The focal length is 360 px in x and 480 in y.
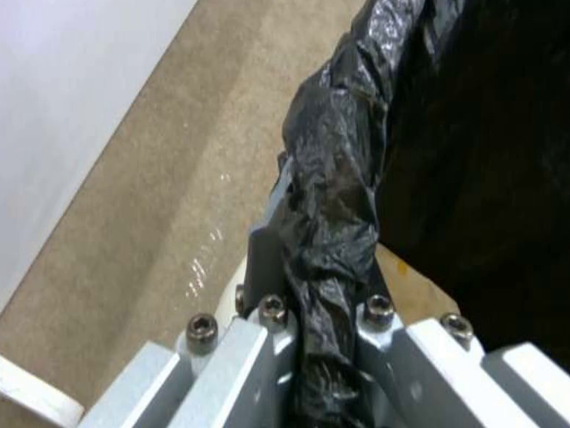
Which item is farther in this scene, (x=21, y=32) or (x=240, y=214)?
(x=240, y=214)

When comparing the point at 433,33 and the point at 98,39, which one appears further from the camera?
the point at 98,39

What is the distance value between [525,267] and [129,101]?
595 millimetres

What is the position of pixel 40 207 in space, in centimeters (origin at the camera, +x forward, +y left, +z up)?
(44.9, 31.9, 0.6)

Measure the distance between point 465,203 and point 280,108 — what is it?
57.7 cm

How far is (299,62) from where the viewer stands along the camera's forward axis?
2.754ft

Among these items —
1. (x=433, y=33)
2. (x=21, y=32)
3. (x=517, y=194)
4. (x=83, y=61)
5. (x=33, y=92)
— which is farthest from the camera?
(x=83, y=61)

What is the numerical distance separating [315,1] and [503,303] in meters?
0.853

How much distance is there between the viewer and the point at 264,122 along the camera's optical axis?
0.735 metres

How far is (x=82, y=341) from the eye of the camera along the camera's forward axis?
1.540 feet

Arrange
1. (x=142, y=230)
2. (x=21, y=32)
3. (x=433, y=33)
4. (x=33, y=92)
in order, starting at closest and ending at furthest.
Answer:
(x=433, y=33) → (x=21, y=32) → (x=33, y=92) → (x=142, y=230)

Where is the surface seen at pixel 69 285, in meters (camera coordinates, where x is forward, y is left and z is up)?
(0.488, 0.305, -0.076)

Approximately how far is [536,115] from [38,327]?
0.553 m

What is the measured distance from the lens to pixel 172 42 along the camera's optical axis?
717 millimetres

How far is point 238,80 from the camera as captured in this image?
751 millimetres

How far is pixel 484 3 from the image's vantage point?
0.497 feet

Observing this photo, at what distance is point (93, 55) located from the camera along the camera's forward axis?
1.487 ft

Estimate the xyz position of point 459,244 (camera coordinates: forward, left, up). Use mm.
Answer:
(237, -114, -15)

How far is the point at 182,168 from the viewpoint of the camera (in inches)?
24.38

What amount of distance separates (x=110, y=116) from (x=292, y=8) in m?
0.527

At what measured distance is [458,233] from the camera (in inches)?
9.23

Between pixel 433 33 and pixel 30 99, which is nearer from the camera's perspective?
pixel 433 33

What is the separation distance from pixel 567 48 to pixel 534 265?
0.095m
